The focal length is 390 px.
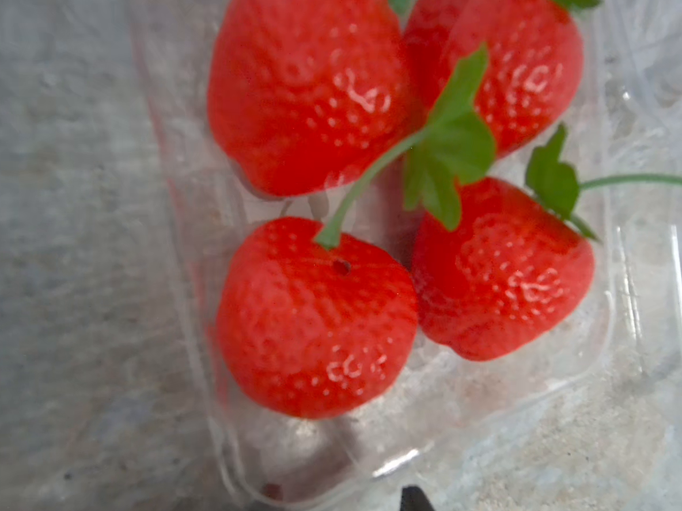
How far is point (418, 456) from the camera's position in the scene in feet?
0.376

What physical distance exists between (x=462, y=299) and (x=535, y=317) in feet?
0.055

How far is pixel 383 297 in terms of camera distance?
0.076 meters

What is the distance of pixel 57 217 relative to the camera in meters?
0.079

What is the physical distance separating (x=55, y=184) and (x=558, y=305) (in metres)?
0.110

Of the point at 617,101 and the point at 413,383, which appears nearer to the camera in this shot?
the point at 413,383

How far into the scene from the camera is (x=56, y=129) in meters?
0.078

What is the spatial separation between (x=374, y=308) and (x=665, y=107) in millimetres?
150

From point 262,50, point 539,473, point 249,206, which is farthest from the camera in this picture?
point 539,473

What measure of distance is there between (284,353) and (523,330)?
0.185 ft

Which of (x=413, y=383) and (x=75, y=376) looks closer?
(x=75, y=376)

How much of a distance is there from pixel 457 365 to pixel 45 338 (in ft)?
0.349

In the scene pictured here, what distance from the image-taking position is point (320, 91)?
0.066 m

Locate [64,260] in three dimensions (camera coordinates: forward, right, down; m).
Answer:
(0.079, -0.057, 0.001)

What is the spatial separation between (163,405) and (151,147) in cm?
5.4

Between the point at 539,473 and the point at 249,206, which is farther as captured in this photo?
the point at 539,473

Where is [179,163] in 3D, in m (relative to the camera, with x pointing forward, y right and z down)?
(0.087, -0.036, -0.019)

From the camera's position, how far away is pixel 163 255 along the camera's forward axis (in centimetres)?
8.6

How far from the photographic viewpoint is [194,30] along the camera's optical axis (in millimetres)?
87

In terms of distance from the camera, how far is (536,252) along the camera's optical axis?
0.083 metres

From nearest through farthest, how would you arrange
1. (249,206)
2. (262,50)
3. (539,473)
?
(262,50) < (249,206) < (539,473)

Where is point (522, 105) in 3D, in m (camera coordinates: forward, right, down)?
(0.076, 0.035, -0.027)

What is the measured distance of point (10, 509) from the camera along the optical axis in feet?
0.253
